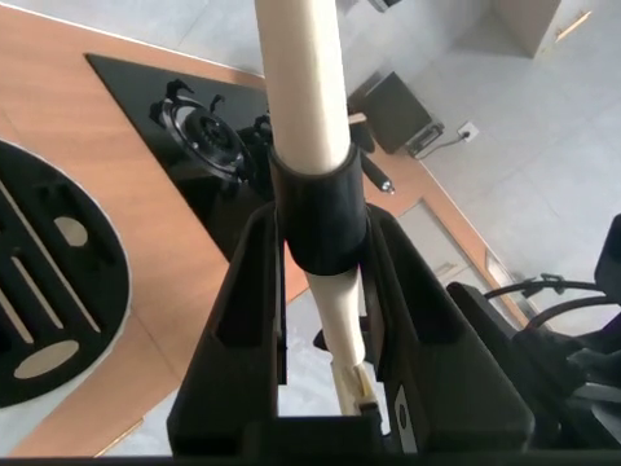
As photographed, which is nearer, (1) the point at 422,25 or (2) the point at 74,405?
(2) the point at 74,405

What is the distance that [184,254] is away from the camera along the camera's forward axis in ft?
1.956

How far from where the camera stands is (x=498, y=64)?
1.951 m

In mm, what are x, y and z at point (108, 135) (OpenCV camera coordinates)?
(-307, -148, 628)

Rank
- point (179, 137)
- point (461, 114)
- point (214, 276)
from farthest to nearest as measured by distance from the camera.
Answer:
1. point (461, 114)
2. point (179, 137)
3. point (214, 276)

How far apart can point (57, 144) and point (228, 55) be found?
1.892 feet

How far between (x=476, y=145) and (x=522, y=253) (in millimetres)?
551

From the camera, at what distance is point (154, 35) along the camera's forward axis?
31.76 inches

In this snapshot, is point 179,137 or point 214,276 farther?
point 179,137

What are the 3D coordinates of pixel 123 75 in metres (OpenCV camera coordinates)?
(-0.323, -0.271, 0.716)

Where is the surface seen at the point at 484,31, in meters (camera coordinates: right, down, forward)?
(0.781, -0.907, 1.948)

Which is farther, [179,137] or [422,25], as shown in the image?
[422,25]

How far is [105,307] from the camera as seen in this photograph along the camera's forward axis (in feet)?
0.651

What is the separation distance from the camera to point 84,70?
65.4cm

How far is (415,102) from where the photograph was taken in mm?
1668

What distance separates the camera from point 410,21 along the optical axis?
59.65 inches

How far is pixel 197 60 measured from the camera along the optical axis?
940 millimetres

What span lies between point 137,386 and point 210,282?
0.203 meters

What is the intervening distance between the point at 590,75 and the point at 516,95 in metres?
0.278

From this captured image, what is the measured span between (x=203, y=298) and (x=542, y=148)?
1866 millimetres

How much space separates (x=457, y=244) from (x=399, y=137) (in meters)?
0.533

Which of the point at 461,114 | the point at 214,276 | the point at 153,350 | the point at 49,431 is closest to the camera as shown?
the point at 49,431

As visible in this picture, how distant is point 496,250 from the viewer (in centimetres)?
208.9
